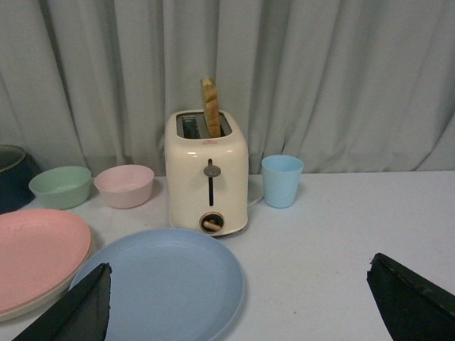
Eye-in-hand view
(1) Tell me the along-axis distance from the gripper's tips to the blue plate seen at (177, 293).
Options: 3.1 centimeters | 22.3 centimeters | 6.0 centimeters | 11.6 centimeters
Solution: 22.3 centimeters
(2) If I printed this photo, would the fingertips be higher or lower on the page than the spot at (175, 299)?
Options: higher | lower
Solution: higher
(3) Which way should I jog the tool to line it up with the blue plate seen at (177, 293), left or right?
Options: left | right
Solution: left
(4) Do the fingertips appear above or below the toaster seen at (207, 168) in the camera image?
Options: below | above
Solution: below
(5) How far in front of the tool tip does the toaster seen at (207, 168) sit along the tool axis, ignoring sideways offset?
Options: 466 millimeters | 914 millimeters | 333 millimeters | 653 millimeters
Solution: 333 millimeters
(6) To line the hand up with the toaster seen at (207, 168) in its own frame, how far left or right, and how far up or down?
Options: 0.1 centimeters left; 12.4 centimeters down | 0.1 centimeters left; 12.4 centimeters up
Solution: 0.1 centimeters left; 12.4 centimeters down
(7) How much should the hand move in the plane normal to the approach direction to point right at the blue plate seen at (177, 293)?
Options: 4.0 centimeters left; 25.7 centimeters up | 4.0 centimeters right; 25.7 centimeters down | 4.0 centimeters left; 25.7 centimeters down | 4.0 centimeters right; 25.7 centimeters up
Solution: 4.0 centimeters left; 25.7 centimeters down
